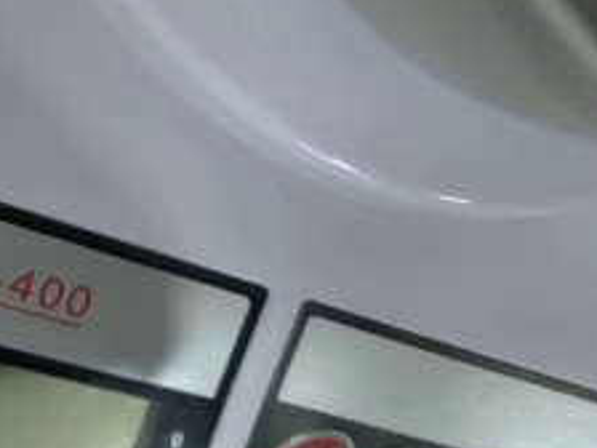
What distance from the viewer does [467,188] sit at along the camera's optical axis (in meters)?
0.122

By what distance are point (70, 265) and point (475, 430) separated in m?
0.070

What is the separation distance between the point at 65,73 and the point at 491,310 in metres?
0.074

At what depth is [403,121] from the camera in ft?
0.366

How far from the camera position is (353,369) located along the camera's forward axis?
0.129 metres

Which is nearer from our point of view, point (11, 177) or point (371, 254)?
point (11, 177)

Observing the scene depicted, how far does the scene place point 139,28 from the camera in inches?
4.04

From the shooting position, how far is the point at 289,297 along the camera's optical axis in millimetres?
123

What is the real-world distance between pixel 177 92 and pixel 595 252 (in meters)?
0.076

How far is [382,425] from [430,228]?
31 mm

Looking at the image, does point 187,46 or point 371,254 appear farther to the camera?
point 371,254

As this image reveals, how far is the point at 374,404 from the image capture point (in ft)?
0.431

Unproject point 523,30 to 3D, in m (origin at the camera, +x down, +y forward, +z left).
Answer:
(-0.014, 0.062, -0.016)

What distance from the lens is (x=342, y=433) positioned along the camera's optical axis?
0.428 feet

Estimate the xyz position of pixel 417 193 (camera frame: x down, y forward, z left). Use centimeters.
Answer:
(-0.4, 12.2, -1.7)

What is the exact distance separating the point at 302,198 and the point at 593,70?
0.065 meters

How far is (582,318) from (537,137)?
0.042 metres

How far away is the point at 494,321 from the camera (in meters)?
0.137

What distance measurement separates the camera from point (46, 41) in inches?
4.18

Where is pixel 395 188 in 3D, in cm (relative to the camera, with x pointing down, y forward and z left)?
(-0.5, 12.0, -1.3)
